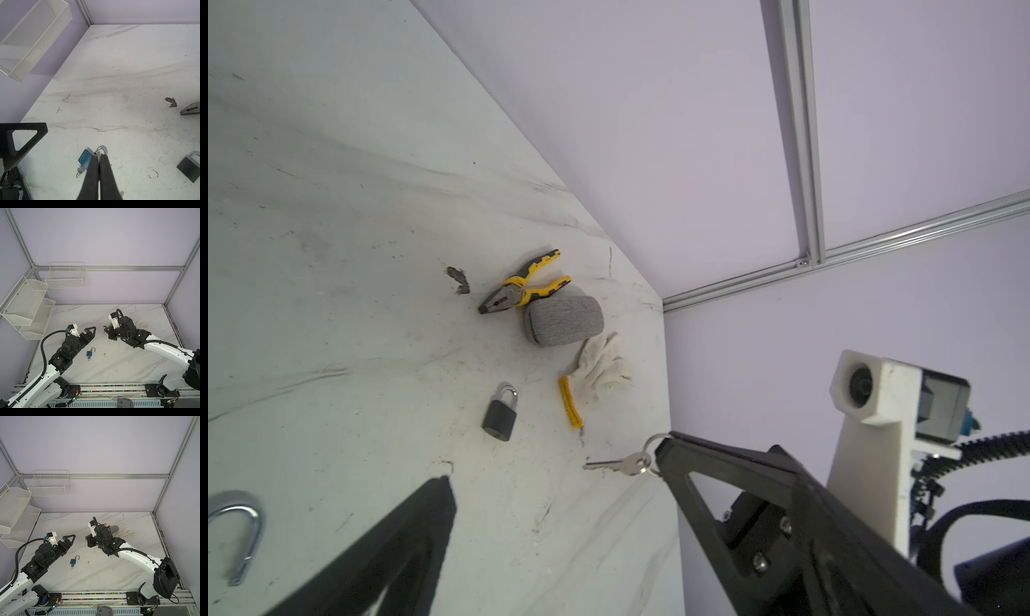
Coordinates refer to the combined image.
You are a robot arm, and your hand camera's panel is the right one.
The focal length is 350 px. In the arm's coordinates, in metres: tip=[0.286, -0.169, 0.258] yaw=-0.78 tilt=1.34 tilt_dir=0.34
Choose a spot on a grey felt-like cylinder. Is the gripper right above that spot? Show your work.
Grey felt-like cylinder: pixel (564, 322)
Spot straight below the gripper: (225, 535)
Gap right in the picture ≈ 0.206 m
Gap up in the picture ≈ 0.224 m
Picture right, in the arm's axes = (cos(yaw), sin(yaw)) = (cos(-0.78), sin(-0.78)) = (0.711, -0.703)
Picture up, in the arm's axes = (-sin(yaw), cos(yaw)) = (0.703, 0.711)
Move = gap right * picture right + gap up * picture up = 0.206 * (0.711, -0.703) + 0.224 * (0.703, 0.711) = (0.304, 0.014) m
New position = tip + move = (0.286, -0.169) + (0.304, 0.014) = (0.590, -0.155) m
Distance to move = sqrt(0.304^2 + 0.014^2) = 0.304 m
Lined up (within 0.02 m)? 0.304 >= 0.02, so no
